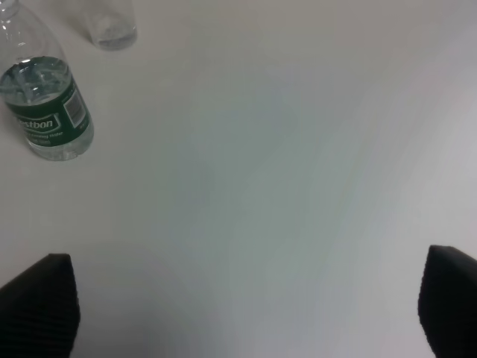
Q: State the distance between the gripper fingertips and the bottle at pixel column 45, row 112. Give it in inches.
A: Roughly 12.0 inches.
